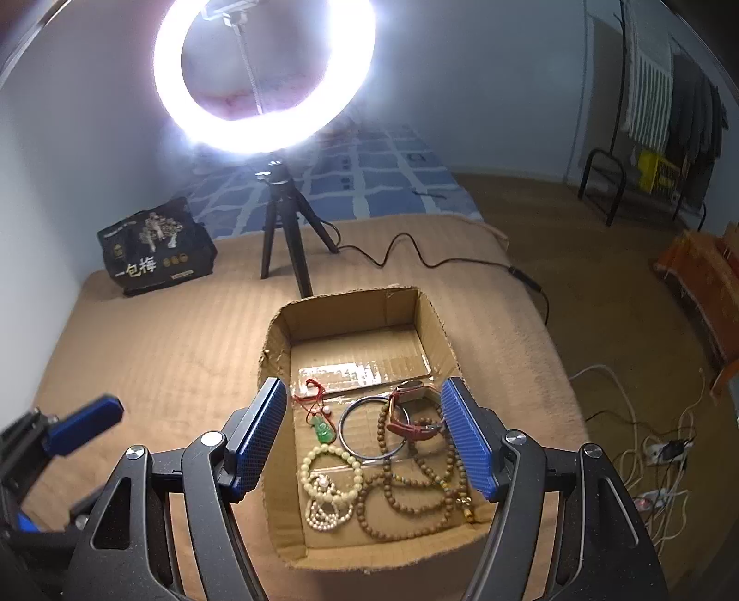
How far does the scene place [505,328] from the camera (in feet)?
1.107

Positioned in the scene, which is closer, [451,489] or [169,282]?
[451,489]

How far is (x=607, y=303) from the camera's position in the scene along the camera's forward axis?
2.431 feet

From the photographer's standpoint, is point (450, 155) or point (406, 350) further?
point (450, 155)

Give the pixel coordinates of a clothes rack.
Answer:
(647, 139)

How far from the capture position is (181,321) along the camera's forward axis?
38.5 cm

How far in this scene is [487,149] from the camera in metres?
1.381

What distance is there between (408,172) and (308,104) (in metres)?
0.564

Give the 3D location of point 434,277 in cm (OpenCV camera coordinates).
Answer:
(10.4, -4.4, 41.0)

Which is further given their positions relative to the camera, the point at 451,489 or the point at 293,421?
the point at 293,421

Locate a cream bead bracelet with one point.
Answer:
[333, 467]

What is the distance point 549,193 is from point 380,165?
3.985ft

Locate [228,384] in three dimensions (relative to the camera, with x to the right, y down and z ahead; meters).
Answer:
(-0.165, 0.094, 0.309)

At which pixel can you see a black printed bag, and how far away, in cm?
(157, 250), 40.5 cm

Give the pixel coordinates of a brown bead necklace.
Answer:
[407,499]

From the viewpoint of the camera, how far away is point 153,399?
0.955 ft

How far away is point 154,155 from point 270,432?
1145mm

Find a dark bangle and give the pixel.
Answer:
[344,426]

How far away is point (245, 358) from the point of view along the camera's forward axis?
0.334 meters

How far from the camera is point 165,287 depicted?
44.7 cm

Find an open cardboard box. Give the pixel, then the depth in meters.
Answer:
(277, 342), 0.296 meters

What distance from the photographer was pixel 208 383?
310 millimetres

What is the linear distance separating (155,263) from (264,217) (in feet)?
0.915
